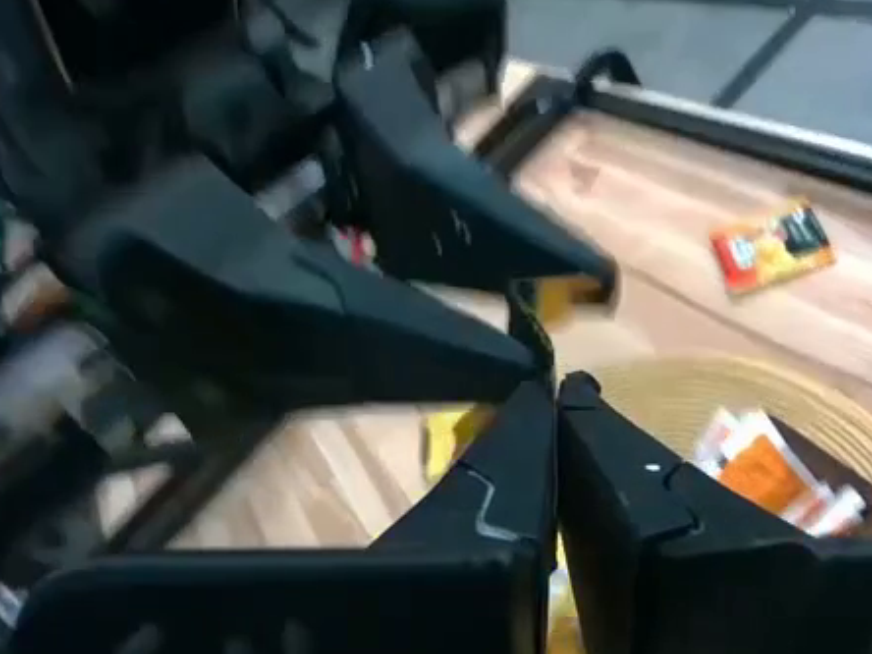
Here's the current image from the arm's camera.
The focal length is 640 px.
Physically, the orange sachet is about 8 cm in length.
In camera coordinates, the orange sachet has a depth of 48 cm.
